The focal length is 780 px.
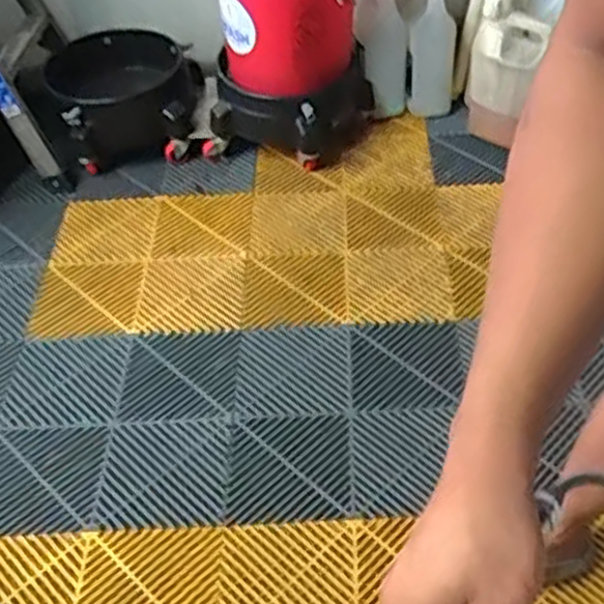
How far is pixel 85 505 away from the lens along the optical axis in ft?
4.007

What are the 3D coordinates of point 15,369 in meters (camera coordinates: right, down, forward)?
(-0.503, 0.121, 1.429)

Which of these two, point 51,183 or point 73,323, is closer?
point 73,323

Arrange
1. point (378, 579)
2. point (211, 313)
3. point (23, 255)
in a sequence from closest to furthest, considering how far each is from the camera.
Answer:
point (378, 579), point (211, 313), point (23, 255)

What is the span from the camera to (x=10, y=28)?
67.11 inches

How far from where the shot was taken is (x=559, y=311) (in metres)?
0.371

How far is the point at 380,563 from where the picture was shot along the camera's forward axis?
3.615 ft

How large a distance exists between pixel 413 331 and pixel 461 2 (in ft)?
2.793

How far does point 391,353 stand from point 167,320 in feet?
1.385

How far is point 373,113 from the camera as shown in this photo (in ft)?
5.951

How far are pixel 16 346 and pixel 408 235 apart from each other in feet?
2.542

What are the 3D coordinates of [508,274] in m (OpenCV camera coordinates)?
(0.104, -0.014, 0.384)

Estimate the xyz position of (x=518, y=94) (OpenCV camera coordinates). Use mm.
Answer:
(460, -439, 1631)

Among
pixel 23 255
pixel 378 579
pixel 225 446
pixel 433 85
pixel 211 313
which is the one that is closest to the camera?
pixel 378 579

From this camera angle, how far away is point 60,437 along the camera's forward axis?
4.343 ft

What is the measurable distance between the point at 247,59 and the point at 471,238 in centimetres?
58.3

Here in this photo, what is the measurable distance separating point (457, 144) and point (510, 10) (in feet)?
0.977

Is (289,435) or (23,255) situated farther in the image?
(23,255)

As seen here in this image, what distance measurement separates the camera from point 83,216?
168.5 centimetres

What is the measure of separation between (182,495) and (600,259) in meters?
0.961

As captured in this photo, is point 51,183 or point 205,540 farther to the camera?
point 51,183

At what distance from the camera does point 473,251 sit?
152.5 cm

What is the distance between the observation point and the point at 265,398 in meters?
1.322
